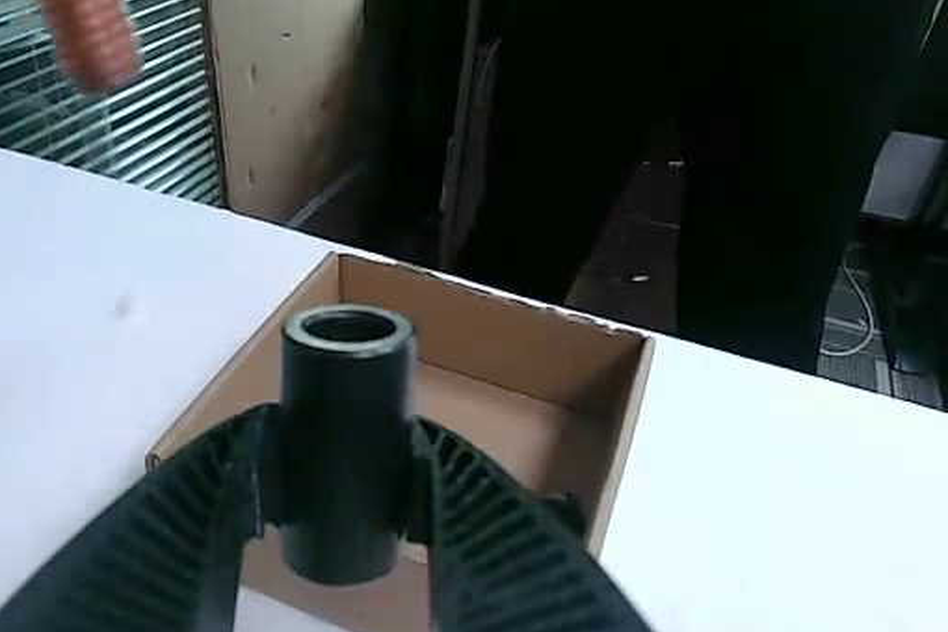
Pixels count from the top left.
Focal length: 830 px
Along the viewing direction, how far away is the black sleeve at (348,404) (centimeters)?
12.9 cm.
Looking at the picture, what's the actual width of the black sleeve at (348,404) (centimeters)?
2.1 cm.
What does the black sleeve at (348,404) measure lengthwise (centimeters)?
4.8 cm.
